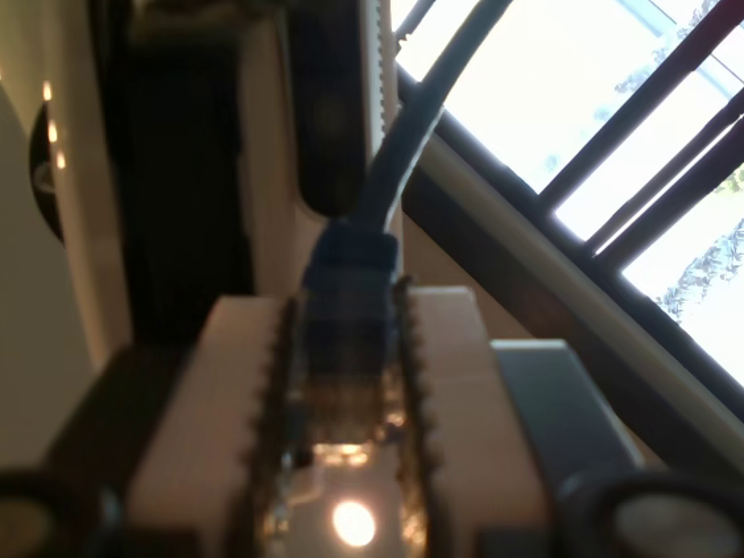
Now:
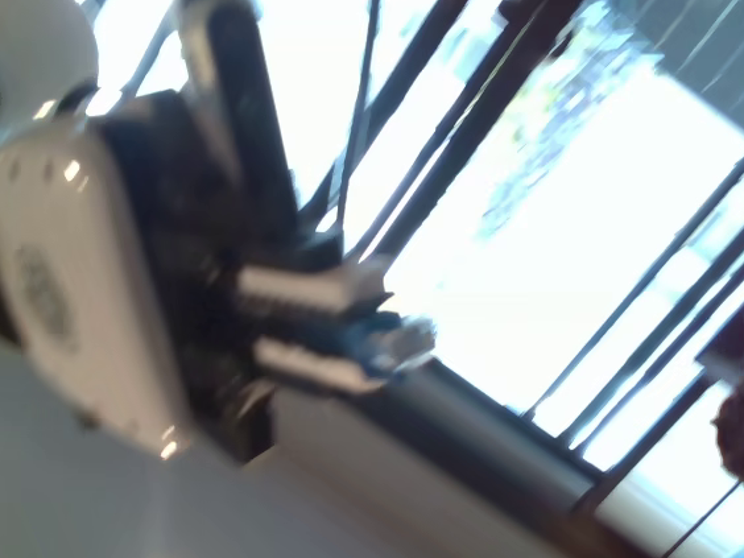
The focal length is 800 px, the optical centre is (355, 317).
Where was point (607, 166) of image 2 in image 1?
out of view
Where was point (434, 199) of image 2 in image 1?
[734, 167]
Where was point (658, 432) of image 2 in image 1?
out of view
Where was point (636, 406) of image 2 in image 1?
out of view
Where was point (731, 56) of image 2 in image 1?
out of view
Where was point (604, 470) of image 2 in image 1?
out of view
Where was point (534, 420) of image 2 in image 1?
out of view
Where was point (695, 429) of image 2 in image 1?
out of view
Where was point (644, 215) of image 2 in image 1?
out of view
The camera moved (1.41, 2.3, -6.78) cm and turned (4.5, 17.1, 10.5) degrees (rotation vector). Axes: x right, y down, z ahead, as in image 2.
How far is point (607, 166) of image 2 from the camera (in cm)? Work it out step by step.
Match in image 1: out of view, so can't triangulate
Estimated depth ≈ 245.3 cm
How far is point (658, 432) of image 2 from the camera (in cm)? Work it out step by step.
Match in image 1: out of view, so can't triangulate
Estimated depth ≈ 241.6 cm
